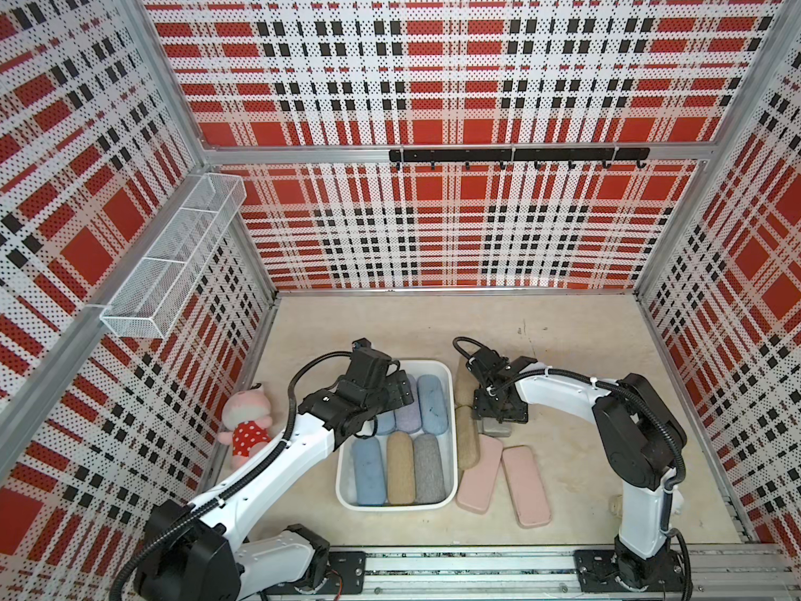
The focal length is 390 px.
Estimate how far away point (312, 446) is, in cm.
51.7
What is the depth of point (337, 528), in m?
0.81
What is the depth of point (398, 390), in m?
0.74
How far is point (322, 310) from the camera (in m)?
1.19
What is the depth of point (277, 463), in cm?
48.2
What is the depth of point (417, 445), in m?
0.89
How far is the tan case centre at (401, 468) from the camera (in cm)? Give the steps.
Edges: (401, 430), (401, 505)
Real size ≈ 15.7 cm
Apparent size = 505 − 430 = 75 px
Depth = focal length × real size / apparent size = 390 × 15.7 / 75 = 81.6 cm
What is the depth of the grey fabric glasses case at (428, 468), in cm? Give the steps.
Edges: (427, 433), (430, 504)
Real size ≈ 15.1 cm
Apparent size = √((430 − 427)² + (504 − 433)²) = 71 px
Depth = focal length × real size / apparent size = 390 × 15.1 / 71 = 82.9 cm
